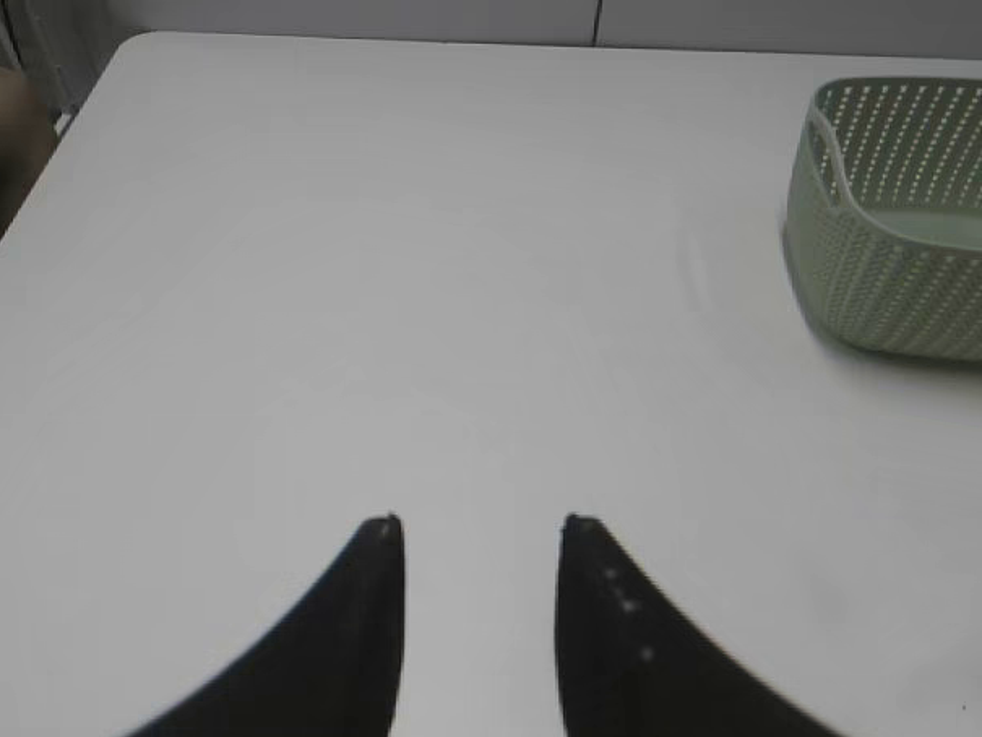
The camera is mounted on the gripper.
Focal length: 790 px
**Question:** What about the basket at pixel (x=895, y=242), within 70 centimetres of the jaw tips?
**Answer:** Yes

